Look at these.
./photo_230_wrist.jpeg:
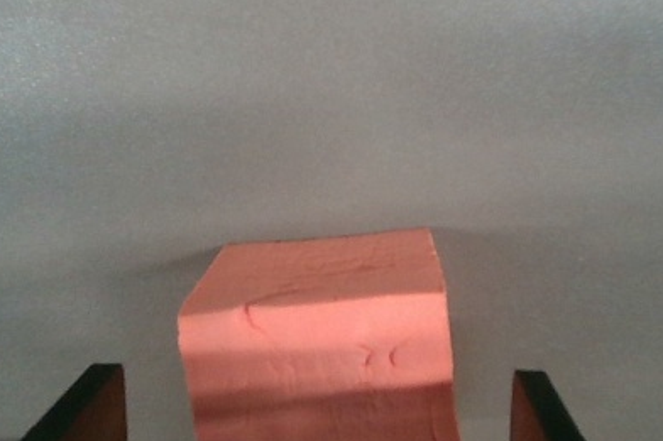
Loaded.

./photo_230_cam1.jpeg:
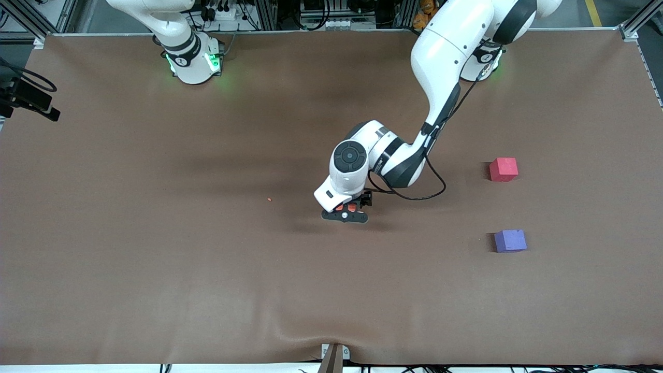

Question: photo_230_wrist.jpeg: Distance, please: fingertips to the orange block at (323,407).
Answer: 0.025 m

